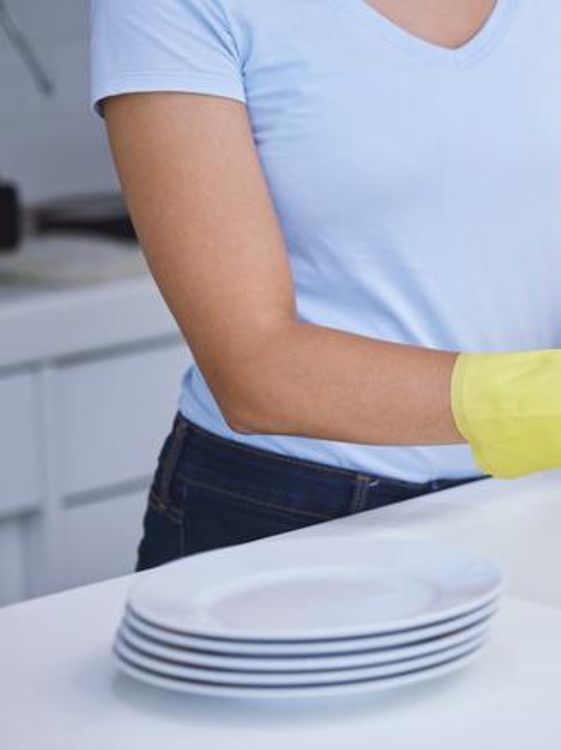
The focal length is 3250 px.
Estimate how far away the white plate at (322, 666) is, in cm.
169.6
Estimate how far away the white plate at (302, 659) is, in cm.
169.5
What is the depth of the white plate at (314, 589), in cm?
179.3
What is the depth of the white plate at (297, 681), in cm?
169.4
